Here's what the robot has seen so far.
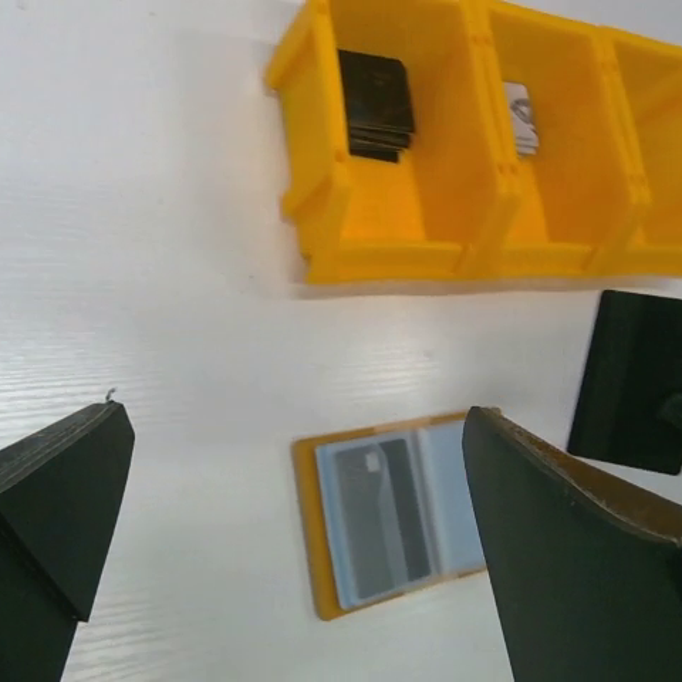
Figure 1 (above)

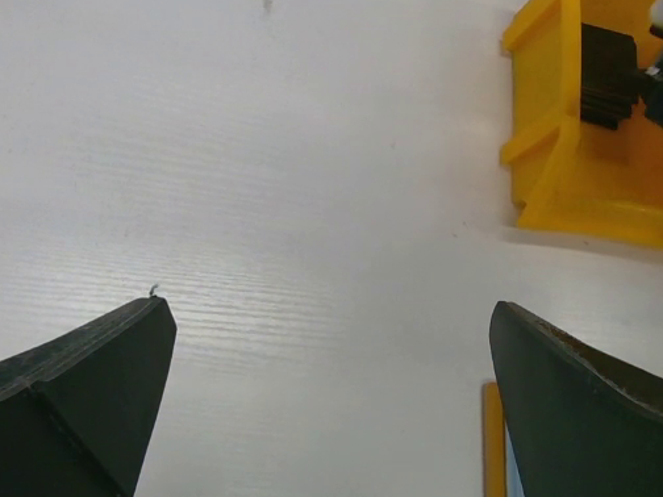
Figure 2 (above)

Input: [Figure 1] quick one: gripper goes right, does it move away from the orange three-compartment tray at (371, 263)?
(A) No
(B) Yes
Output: (A) No
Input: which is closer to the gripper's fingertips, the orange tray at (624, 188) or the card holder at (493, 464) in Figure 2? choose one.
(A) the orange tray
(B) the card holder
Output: (B) the card holder
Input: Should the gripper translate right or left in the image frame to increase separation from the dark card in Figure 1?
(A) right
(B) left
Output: (B) left
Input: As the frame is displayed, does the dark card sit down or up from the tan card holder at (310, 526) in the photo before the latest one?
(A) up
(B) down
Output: (A) up
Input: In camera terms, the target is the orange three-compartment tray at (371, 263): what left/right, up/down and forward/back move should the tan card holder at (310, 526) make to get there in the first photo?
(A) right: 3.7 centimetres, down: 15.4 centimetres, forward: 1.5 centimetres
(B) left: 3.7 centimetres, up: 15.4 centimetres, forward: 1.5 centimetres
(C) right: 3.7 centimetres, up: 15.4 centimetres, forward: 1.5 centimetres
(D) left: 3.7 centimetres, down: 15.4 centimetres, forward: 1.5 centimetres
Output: (C) right: 3.7 centimetres, up: 15.4 centimetres, forward: 1.5 centimetres
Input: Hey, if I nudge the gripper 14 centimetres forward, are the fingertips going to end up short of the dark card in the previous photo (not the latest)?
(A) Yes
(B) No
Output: (A) Yes
